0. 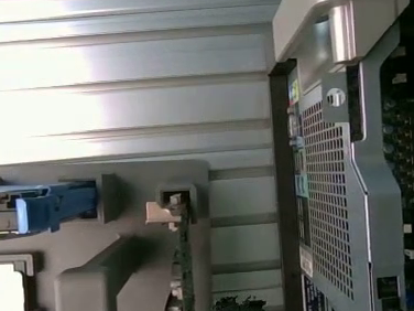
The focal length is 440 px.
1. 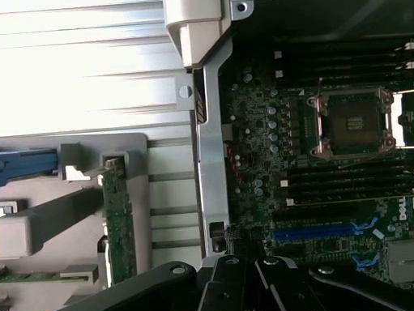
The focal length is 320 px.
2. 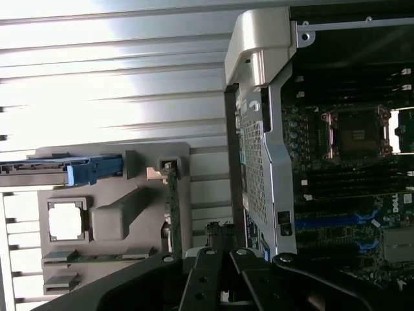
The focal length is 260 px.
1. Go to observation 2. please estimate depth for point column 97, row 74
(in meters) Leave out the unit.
0.359
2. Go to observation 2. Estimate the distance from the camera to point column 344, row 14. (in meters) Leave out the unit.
0.195
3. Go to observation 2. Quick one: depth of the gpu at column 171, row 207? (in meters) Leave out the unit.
0.287
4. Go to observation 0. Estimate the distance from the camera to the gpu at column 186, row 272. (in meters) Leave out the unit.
0.296
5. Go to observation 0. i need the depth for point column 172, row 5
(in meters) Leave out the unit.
0.367
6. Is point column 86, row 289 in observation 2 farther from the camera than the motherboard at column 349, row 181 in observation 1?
Nope
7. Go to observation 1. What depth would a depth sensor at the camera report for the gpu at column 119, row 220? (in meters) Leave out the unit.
0.322
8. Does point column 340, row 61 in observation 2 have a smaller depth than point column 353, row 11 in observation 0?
Nope
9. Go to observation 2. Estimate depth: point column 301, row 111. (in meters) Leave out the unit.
0.345
